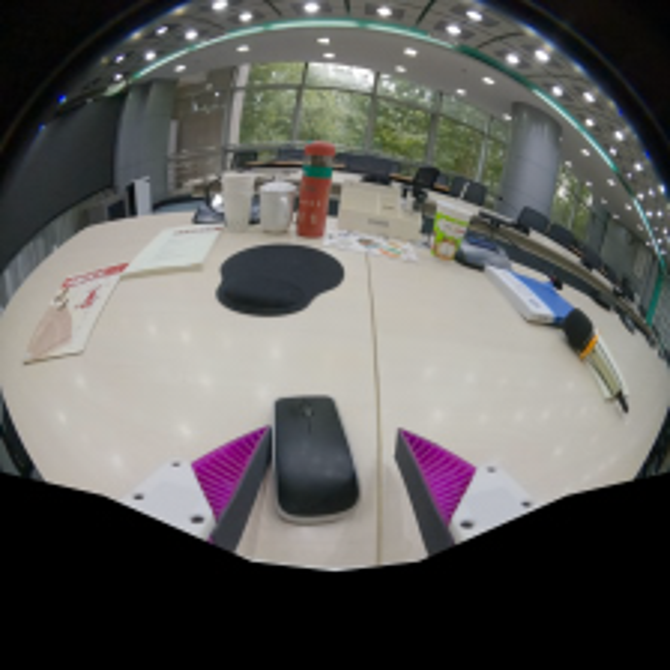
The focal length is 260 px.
**From where this photo was taken, how far away is point (435, 336)? Use inches. Tell me briefly.**
It's 13.3 in away.

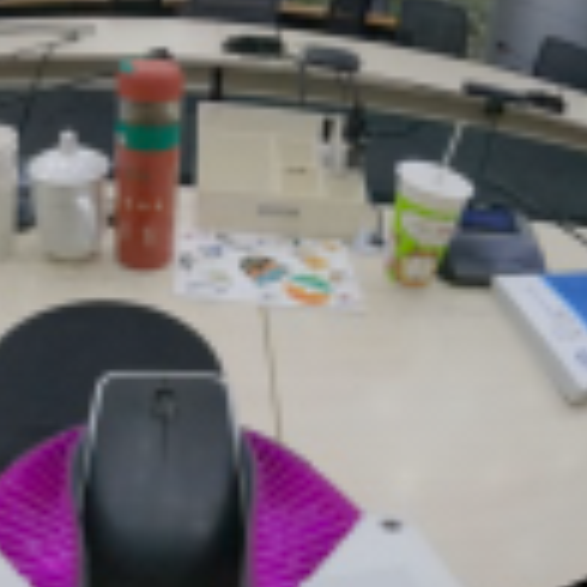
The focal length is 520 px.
**From where this photo was taken, how far away is point (440, 380)? Use inches. Tell me briefly.**
It's 20.0 in away.

